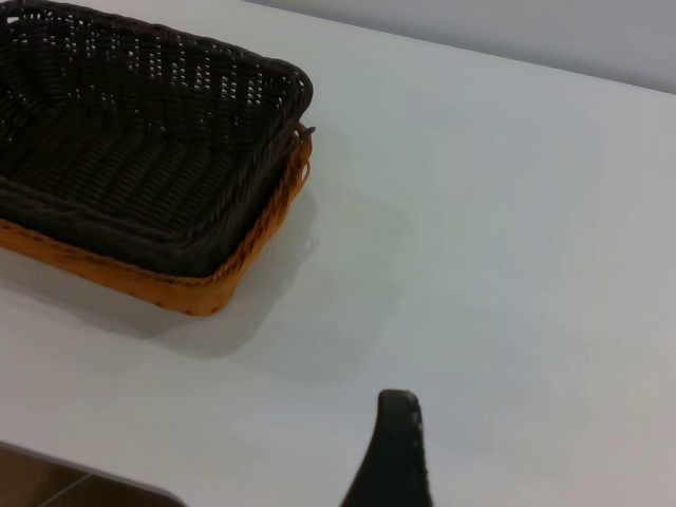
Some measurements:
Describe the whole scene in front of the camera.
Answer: A dark woven basket is stacked inside an orange-brown one at the left of a pale, smooth tabletop. The rest of the surface is mostly bare, and a black gripper finger reaches in from the bottom edge.
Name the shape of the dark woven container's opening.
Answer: Rectangular with rounded corners
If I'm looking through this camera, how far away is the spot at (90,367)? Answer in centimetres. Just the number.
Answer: 49.8
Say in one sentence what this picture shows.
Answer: The picture shows two nested woven baskets on a whitish table, with a black gripper finger at the bottom of the view.
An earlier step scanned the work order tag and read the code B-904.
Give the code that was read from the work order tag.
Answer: B-904
